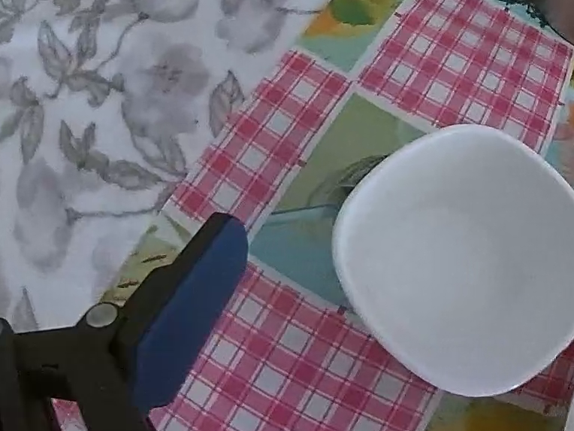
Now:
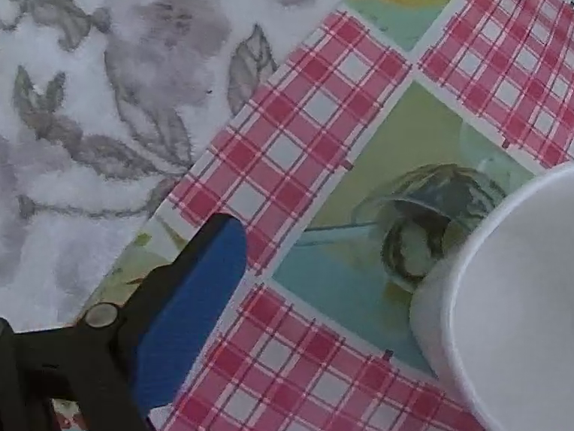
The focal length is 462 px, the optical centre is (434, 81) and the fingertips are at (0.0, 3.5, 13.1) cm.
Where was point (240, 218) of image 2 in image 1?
[222, 209]
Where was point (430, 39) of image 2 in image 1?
[366, 59]
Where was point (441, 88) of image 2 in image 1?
[377, 96]
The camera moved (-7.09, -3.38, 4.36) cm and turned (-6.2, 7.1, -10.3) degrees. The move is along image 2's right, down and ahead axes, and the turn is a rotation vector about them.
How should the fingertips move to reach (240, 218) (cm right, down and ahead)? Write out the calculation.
Match in image 1: (222, 209)
Lens distortion: too large to triangulate
Depth ≈ 16.7 cm
Right of the camera ≈ -7.7 cm
Down from the camera ≈ 5.4 cm
From the fingertips = (right, down, depth) - fingertips = (-7.7, 5.4, 16.7) - (0.0, 3.5, 13.1) = (-7.7, 1.9, 3.6) cm
Would the fingertips close on that exact spot? no
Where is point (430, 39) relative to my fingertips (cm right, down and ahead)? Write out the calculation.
Match in image 1: (366, 59)
Lens distortion: small
With the camera's turn undone = (366, 59) rotated by (6.2, -7.1, 10.3) degrees = (315, -10)
Disparity in x = 315 - 430 = -115 px
Pixels from centre = 315 - 434 = -119 px
Depth = (focal length * move right - pixels from centre * move ahead) / disparity = (462 * (-7.09) - (-119) * 4.36) / (-115) = (-3275.58 - (-518.84)) / (-115) = -2756.74 / (-115) = 24.0 cm
Right of the camera = (x - centre x) * depth / focal length = (430 - 434) * 24.0 / 462 = -0.2 cm
Down from the camera = (y - centre y) * depth / focal length = (39 - 81) * 24.0 / 462 = -2.2 cm
From the fingertips = (right, down, depth) - fingertips = (-0.2, -2.2, 24.0) - (0.0, 3.5, 13.1) = (-0.2, -5.7, 10.9) cm
Would the fingertips close on that exact spot? no
